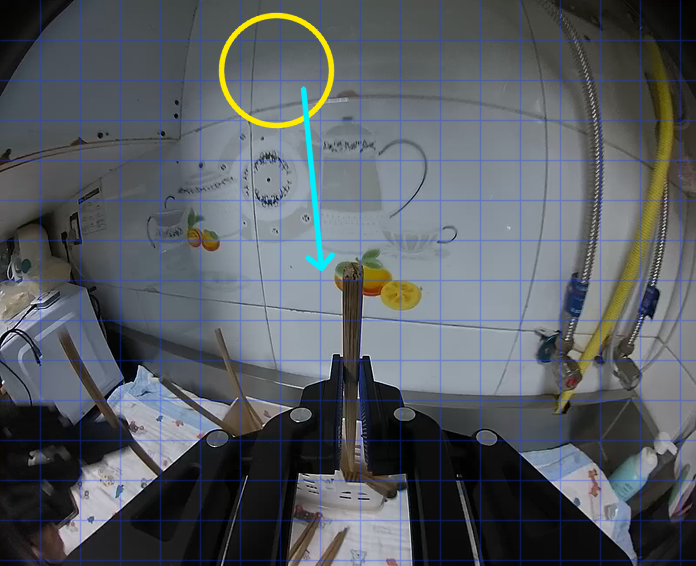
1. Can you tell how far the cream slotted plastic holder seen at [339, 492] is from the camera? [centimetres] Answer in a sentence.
The camera is 24.8 cm from the cream slotted plastic holder seen at [339, 492].
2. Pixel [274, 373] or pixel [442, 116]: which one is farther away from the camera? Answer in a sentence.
I'd go with pixel [274, 373].
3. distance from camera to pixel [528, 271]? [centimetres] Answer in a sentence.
It's roughly 25.1 cm from the lens.
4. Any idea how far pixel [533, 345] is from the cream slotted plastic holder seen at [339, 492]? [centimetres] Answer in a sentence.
I'd say 29.9 cm.
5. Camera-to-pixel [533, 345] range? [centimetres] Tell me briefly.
Somewhere near 28.3 cm.
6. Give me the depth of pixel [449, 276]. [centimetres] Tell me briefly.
Roughly 27.8 cm.
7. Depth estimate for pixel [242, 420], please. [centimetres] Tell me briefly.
29.1 cm or so.
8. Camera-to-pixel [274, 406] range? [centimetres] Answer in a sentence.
I'd estimate 29.4 cm.
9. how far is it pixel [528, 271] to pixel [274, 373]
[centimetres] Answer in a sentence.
It comes to 37.4 cm.
